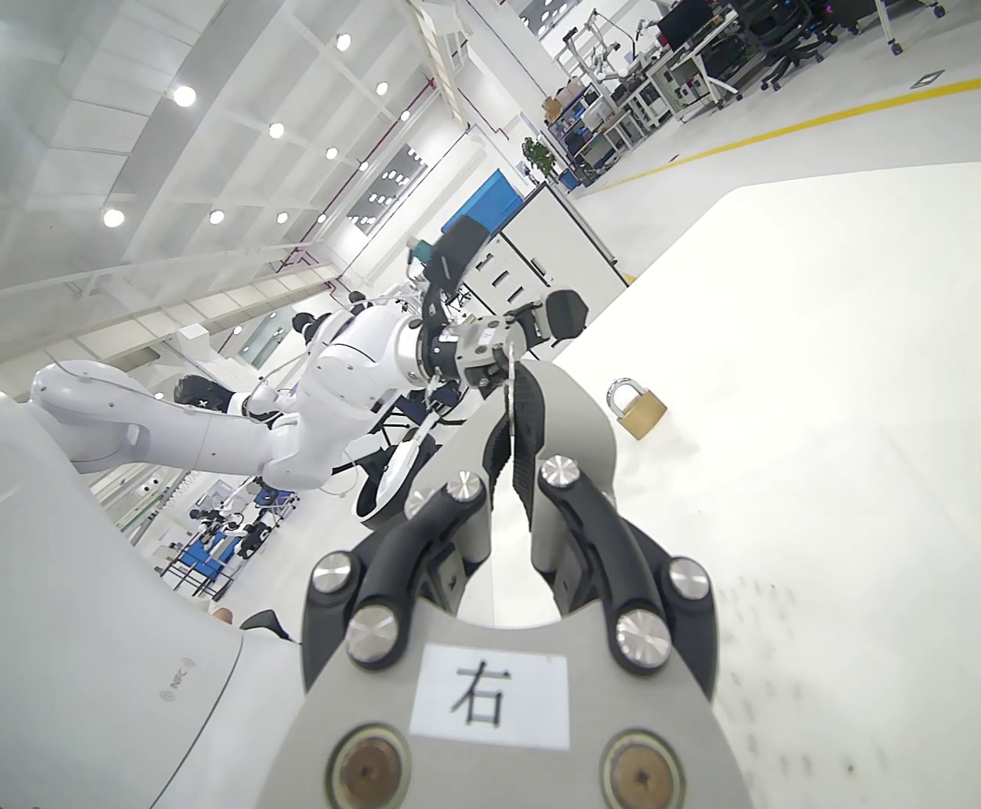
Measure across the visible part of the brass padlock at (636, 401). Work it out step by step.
Physical size ~ 4.0 cm
Endpoints: (618, 420), (647, 390)
Apparent size = sqrt((647 - 618)**2 + (420 - 390)**2) = 42 px
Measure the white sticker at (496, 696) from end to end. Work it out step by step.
Physical size ~ 2.1 cm
Endpoints: (416, 690), (567, 703)
Apparent size = sqrt((567 - 416)**2 + (703 - 690)**2) = 152 px
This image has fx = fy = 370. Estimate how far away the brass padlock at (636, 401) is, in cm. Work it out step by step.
Depth = focal length * physical size / apparent size = 370 * 4.0 / 42 = 35.2 cm
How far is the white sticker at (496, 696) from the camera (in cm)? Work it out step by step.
Depth = focal length * physical size / apparent size = 370 * 2.1 / 152 = 5.1 cm
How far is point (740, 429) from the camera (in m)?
0.282
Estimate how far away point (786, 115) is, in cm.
241.4
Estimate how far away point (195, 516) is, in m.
4.207
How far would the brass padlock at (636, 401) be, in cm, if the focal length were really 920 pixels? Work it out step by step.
Depth = focal length * physical size / apparent size = 920 * 4.0 / 42 = 87.6 cm
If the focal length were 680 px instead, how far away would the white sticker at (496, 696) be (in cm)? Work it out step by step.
Depth = focal length * physical size / apparent size = 680 * 2.1 / 152 = 9.4 cm
